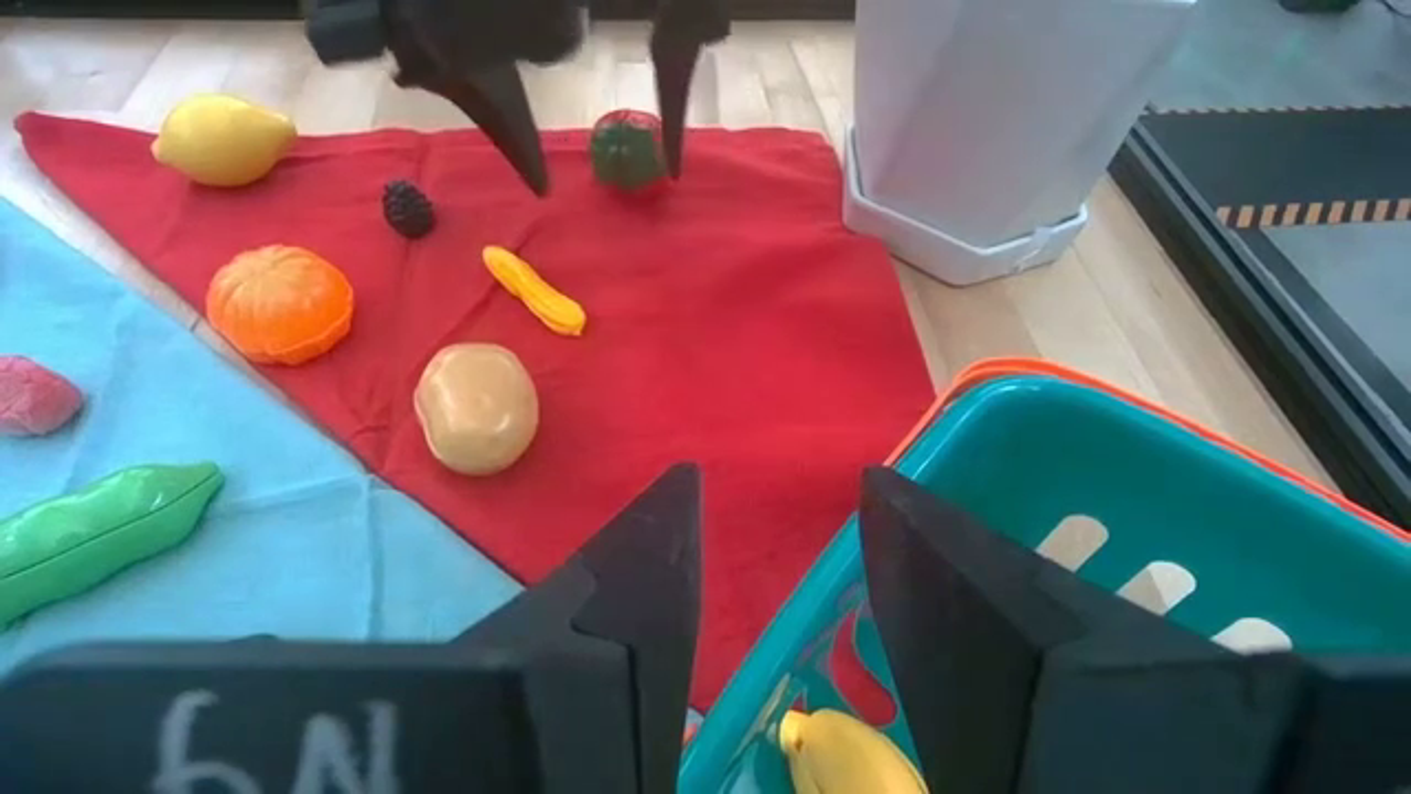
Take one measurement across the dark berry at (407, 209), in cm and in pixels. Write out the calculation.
Actual span ~ 2.9 cm
Endpoints: (384, 186), (429, 232)
Apparent span = sqrt((429 - 384)**2 + (232 - 186)**2) = 64 px
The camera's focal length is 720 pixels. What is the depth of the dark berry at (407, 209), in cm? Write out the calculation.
Distance from the camera = focal length * actual span / apparent span = 720 * 2.9 / 64 = 32.6 cm
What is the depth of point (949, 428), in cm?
17.9
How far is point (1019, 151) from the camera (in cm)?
29.7
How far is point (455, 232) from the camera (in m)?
0.350
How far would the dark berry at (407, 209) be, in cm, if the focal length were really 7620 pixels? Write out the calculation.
Distance from the camera = focal length * actual span / apparent span = 7620 * 2.9 / 64 = 345.3 cm
